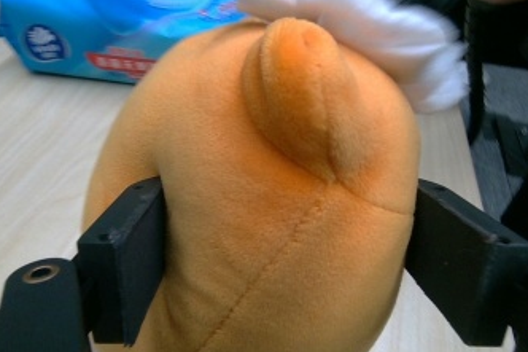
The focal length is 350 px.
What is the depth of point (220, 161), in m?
0.076
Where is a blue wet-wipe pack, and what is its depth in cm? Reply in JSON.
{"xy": [93, 31], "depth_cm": 23.6}
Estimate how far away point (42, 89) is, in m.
0.265
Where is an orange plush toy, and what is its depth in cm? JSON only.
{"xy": [267, 123], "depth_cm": 7.2}
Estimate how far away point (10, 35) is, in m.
0.250
